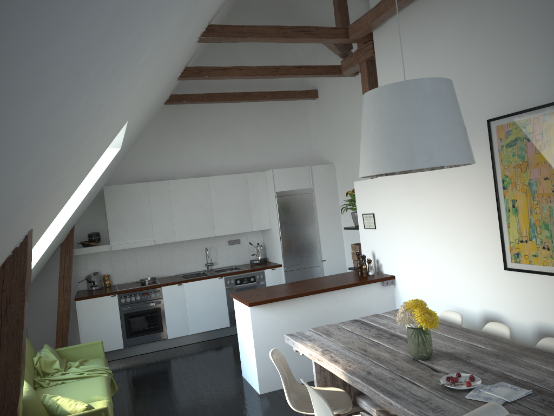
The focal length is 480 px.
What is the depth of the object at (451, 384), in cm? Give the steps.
Endpoints: (435, 384), (463, 384)
Actual size ~ 14.4 cm
Size in pixels = 463 - 435 = 28 px
Depth = focal length * actual size / size in pixels = 480 * 14.4 / 28 = 246.9 cm
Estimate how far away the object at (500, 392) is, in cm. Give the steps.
Endpoints: (475, 389), (531, 392)
Actual size ~ 28.3 cm
Size in pixels = sqrt((531 - 475)**2 + (392 - 389)**2) = 56 px
Depth = focal length * actual size / size in pixels = 480 * 28.3 / 56 = 242.6 cm
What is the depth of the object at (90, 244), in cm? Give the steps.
Endpoints: (80, 243), (98, 244)
Actual size ~ 26.6 cm
Size in pixels = sqrt((98 - 80)**2 + (244 - 243)**2) = 18 px
Depth = focal length * actual size / size in pixels = 480 * 26.6 / 18 = 709.3 cm
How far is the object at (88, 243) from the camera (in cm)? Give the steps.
Endpoints: (79, 242), (98, 243)
Actual size ~ 27.1 cm
Size in pixels = sqrt((98 - 79)**2 + (243 - 242)**2) = 19 px
Depth = focal length * actual size / size in pixels = 480 * 27.1 / 19 = 684.6 cm
